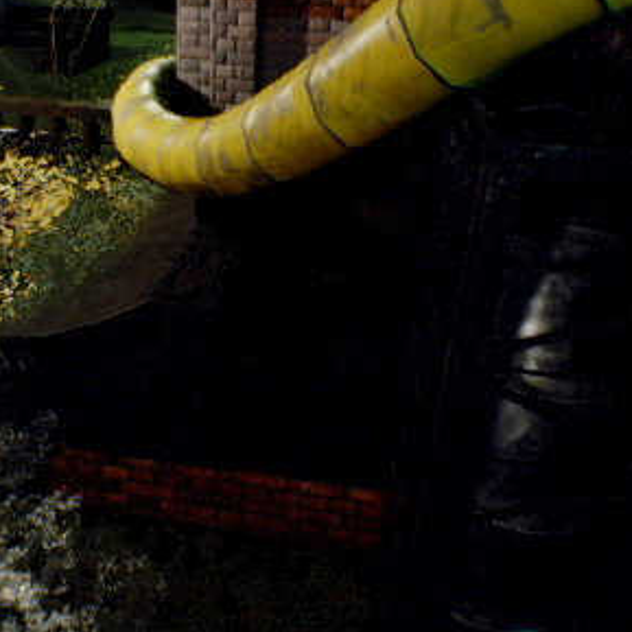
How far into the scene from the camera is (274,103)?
266 centimetres

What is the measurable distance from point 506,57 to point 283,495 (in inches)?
106

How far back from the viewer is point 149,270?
380 cm

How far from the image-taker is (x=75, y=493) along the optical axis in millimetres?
4114

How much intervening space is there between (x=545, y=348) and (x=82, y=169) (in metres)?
4.67

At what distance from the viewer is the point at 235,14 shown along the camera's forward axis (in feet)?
15.5

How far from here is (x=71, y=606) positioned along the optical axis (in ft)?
15.1

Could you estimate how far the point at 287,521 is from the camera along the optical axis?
4061 mm

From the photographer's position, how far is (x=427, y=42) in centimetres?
205

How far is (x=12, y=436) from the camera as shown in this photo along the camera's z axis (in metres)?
3.82

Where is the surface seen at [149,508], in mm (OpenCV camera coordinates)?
(-991, 1105, 4117)

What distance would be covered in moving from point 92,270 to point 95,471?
46.7 inches

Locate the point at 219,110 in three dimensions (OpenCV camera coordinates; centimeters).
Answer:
(-74, -155, 507)

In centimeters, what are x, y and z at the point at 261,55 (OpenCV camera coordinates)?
(-42, -191, 495)

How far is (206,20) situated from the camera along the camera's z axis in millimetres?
4899

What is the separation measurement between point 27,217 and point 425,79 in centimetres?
407
